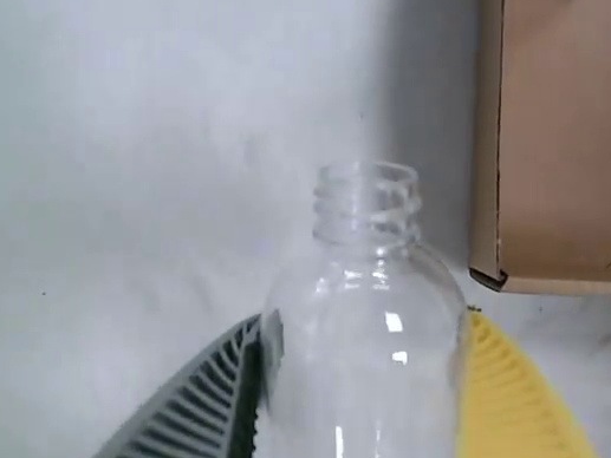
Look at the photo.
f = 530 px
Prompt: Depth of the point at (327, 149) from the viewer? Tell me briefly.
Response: Estimated at 20.4 centimeters.

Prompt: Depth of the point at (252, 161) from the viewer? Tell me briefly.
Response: Estimated at 20.7 centimeters.

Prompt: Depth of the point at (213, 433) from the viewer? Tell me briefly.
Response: Estimated at 9.1 centimeters.

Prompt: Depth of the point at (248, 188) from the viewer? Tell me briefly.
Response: Estimated at 20.8 centimeters.

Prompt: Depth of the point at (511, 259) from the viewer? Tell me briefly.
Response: Estimated at 19.3 centimeters.

